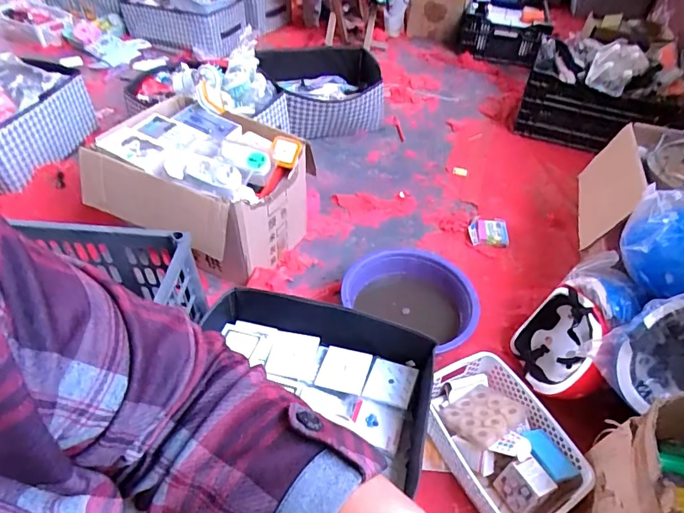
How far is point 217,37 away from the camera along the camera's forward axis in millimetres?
2239

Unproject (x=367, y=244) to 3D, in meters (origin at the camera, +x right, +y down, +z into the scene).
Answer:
(0.073, -0.029, 1.245)

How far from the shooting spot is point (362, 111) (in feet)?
5.347

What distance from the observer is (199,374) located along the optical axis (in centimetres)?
29.5

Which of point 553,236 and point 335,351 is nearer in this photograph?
point 335,351

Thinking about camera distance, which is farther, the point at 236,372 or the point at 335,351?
the point at 335,351

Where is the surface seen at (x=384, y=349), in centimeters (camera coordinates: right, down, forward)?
(8.1, 17.7, 83.1)

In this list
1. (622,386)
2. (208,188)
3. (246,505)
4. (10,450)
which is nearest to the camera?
(10,450)

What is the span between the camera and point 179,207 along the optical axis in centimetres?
94.2

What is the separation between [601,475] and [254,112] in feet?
4.320

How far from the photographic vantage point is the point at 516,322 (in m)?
1.072

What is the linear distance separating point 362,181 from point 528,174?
540mm

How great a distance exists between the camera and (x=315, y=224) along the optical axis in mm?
1319

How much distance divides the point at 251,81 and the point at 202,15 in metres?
0.967

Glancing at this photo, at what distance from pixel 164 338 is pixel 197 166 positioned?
733 mm

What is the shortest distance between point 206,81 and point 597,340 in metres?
1.250

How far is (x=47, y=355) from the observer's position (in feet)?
0.684

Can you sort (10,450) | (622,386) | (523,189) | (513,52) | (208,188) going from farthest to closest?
(513,52) > (523,189) > (208,188) > (622,386) > (10,450)

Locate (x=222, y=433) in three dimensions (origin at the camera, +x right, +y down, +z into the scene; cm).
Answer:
(-7.3, 10.9, 27.1)

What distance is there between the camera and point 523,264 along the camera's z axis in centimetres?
121.7

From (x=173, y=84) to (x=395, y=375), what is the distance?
1.336m

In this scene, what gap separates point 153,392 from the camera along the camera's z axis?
0.266 meters

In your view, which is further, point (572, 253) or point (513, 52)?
point (513, 52)
